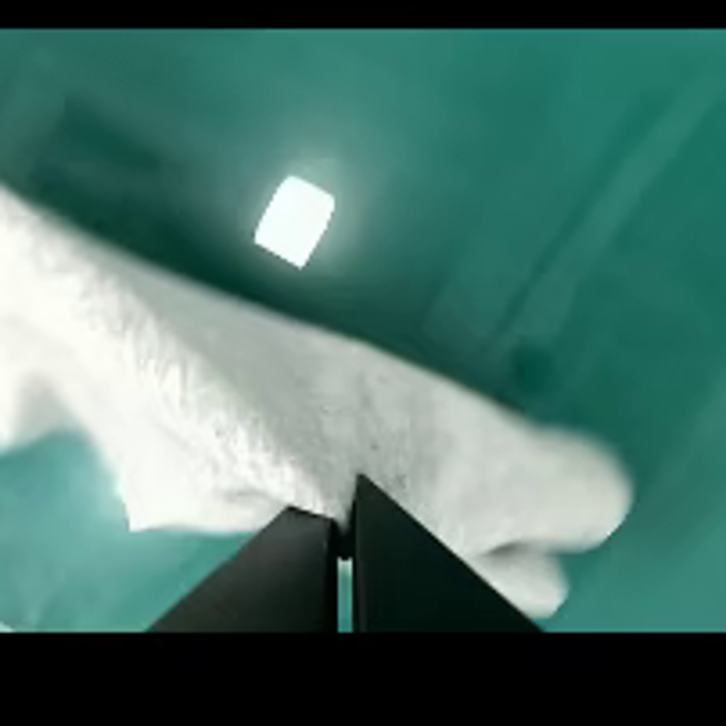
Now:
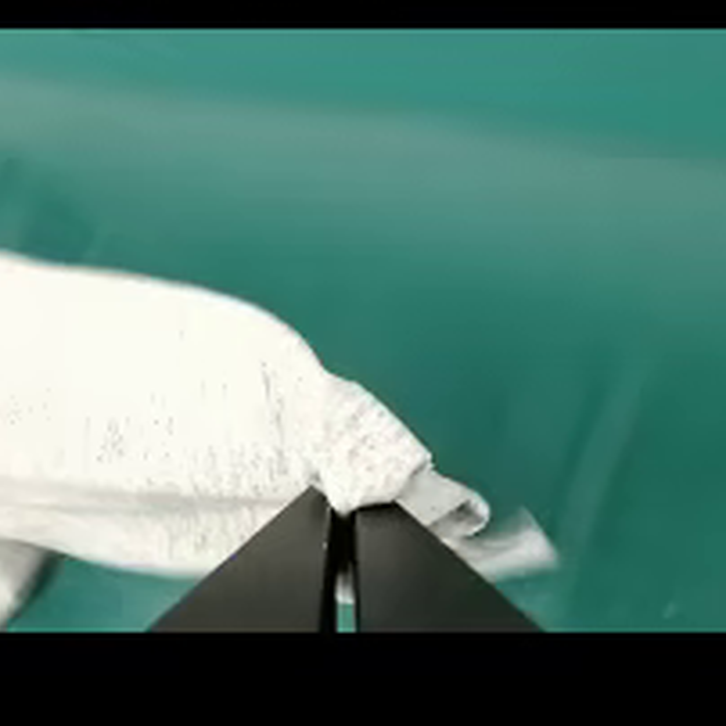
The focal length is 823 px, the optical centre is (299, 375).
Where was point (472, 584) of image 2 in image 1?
on the gripper
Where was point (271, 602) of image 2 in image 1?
on the gripper
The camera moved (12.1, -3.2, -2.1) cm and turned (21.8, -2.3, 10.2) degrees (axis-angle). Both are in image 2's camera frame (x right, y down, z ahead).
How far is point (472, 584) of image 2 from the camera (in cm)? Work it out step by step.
Same point in image 1: it moves with the camera, so can't triangulate
Depth ≈ 11.9 cm
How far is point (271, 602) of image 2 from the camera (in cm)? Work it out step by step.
Same point in image 1: it moves with the camera, so can't triangulate
Depth ≈ 11.1 cm
